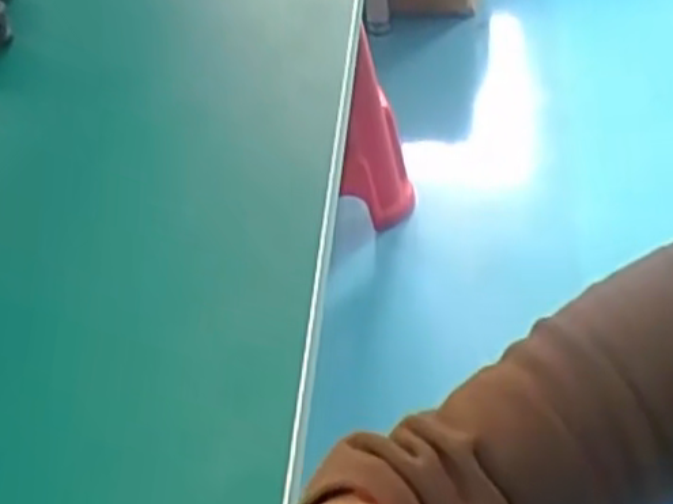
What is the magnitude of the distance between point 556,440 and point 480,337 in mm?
1168

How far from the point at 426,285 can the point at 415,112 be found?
428mm

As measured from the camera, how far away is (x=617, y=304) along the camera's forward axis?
326 millimetres

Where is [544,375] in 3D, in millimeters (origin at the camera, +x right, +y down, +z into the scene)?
(66, 40, 312)

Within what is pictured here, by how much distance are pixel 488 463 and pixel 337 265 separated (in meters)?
1.082

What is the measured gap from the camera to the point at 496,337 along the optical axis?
57.60 inches

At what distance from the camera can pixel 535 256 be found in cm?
141.1

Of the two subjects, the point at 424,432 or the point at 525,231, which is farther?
the point at 525,231

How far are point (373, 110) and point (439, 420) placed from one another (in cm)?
101.5

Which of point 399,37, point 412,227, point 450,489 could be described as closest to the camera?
point 450,489

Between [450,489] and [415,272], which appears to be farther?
[415,272]

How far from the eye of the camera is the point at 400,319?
1424 mm

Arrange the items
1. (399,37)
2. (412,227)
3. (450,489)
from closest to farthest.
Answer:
1. (450,489)
2. (412,227)
3. (399,37)

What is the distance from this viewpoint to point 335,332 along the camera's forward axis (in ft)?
4.666

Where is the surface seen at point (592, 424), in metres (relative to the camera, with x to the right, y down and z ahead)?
(0.080, 0.054, 0.304)

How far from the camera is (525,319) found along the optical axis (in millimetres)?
1457

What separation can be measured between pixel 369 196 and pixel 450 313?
0.693 ft

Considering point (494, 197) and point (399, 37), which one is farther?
point (399, 37)

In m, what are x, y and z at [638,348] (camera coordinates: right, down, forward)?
(0.097, 0.031, 0.310)

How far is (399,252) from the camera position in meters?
1.381

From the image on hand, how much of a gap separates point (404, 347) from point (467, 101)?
1.594ft

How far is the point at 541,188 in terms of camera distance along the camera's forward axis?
1411 millimetres

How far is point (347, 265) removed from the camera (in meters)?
1.377
